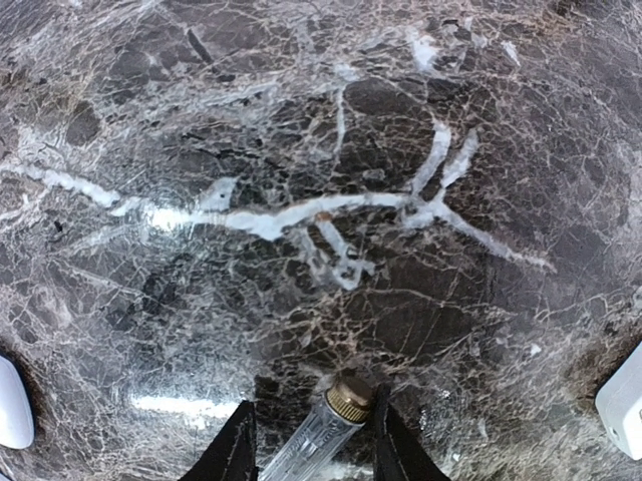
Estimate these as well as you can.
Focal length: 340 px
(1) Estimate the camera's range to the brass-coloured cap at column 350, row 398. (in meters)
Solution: 0.091 m
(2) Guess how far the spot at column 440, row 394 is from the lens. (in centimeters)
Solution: 9.4 cm
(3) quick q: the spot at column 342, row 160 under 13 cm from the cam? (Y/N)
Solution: Y
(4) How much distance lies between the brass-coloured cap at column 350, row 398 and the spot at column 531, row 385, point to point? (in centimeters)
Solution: 6.2 cm
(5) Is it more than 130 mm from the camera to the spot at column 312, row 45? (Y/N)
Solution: N
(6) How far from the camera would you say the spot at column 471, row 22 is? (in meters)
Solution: 0.086 m
